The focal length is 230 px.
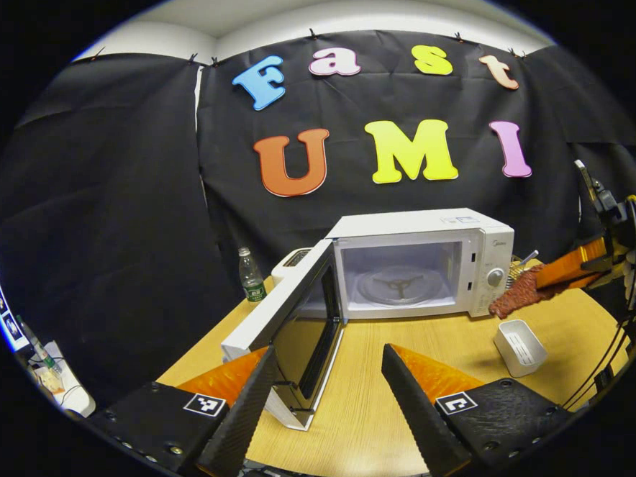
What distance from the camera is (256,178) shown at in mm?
849

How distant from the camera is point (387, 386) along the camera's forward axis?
0.29 m

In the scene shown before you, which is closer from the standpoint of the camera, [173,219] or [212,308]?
[173,219]

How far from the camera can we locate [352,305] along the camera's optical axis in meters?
0.50

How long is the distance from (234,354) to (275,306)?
0.07 meters

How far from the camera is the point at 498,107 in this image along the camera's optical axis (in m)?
0.59

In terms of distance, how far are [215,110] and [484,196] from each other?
3.945 feet

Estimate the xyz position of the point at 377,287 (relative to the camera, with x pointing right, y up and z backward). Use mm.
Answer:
(151, -141, -558)

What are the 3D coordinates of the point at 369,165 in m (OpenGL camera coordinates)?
(0.187, 0.308, -0.798)

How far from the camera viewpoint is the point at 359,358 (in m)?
0.38

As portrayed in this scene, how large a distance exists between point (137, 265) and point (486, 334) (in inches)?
40.70

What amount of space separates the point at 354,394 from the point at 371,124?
36.34 inches

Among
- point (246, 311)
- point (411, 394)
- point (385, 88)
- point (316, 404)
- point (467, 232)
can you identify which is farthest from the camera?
point (385, 88)

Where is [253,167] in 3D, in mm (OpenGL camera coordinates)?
(-256, 319, -841)

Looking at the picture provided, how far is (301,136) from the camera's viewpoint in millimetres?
806

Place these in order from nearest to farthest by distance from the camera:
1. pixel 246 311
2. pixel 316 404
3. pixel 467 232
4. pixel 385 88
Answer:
pixel 316 404 → pixel 467 232 → pixel 246 311 → pixel 385 88

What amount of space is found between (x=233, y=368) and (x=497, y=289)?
0.51m

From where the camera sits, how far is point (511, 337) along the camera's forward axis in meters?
0.30

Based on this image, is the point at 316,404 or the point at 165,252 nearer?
the point at 316,404

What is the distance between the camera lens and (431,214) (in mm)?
559

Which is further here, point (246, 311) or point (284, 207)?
point (284, 207)

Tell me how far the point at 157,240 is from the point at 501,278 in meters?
1.02

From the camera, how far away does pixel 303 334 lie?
0.927 feet
